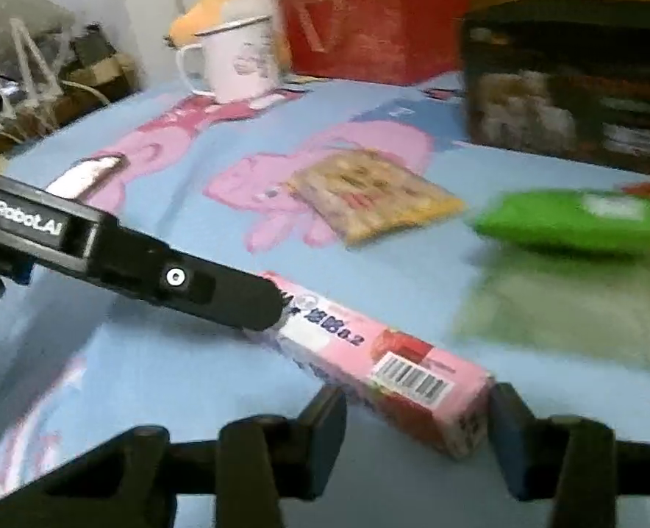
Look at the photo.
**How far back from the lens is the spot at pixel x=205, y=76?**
Roughly 59.6 centimeters

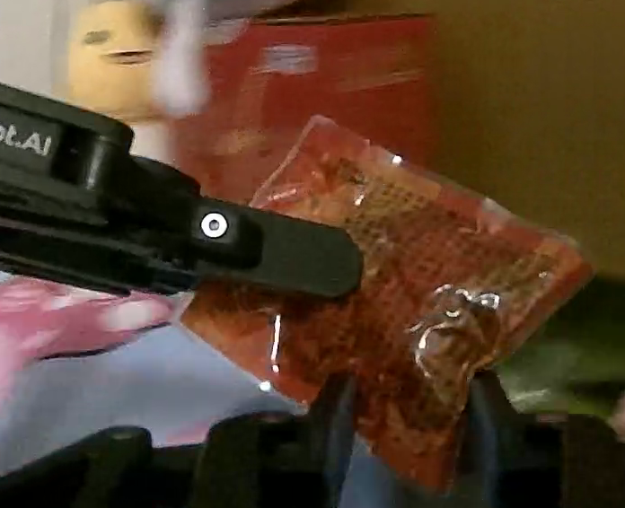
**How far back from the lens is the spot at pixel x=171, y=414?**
Roughly 36.8 centimeters

